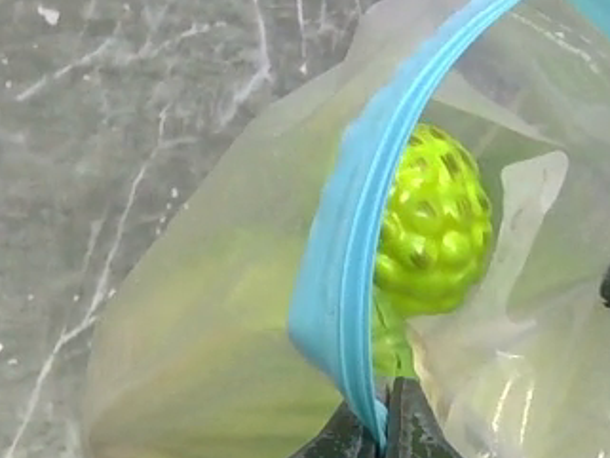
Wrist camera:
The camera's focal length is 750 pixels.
Operator: Determine whether the point at (130, 126) is located at a distance greater than 100cm from the camera.
Robot: no
Operator: For this image, determine the depth of the point at (593, 249).
Robot: 19.6cm
Operator: Guess how far the point at (588, 420) is from the lens.
Robot: 19.7cm
Operator: what depth is the point at (25, 422) at
Robot: 39.5cm
Operator: Give the depth of the point at (86, 23) relative to the camera.
Robot: 52.1cm
Operator: what is distance of the point at (71, 8) to the camera
Robot: 52.2cm
Operator: please estimate depth for the point at (565, 253)
Robot: 19.7cm
